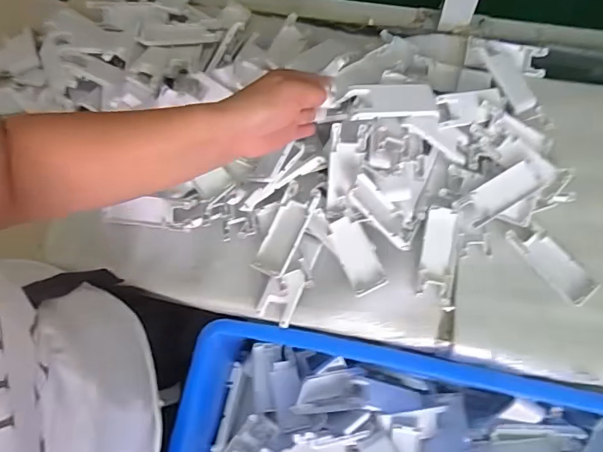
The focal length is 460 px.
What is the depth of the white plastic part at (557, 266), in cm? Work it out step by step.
Edges: (512, 227), (587, 299)
Real span ~ 11.8 cm
Apparent span = sqrt((587 - 512)**2 + (299 - 227)**2) = 104 px
Distance from the camera = focal length * real span / apparent span = 460 * 11.8 / 104 = 52.2 cm
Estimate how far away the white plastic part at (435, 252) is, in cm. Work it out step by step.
Edges: (451, 209), (442, 308)
Real span ~ 11.2 cm
Apparent span = sqrt((451 - 442)**2 + (308 - 209)**2) = 99 px
Distance from the camera = focal length * real span / apparent span = 460 * 11.2 / 99 = 52.0 cm
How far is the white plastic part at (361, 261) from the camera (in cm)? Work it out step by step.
Edges: (336, 220), (376, 289)
Real span ~ 8.8 cm
Apparent span = sqrt((376 - 336)**2 + (289 - 220)**2) = 80 px
Distance from the camera = focal length * real span / apparent span = 460 * 8.8 / 80 = 50.6 cm
